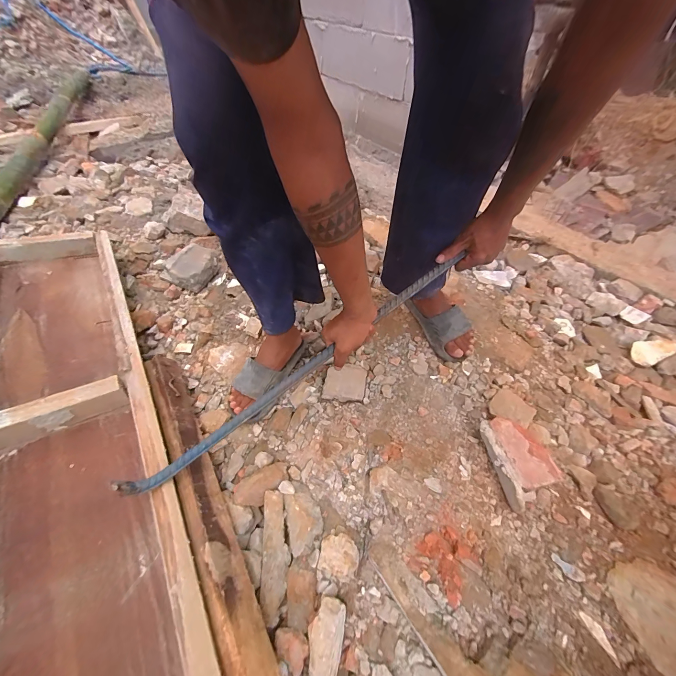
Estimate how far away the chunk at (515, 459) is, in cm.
57.9
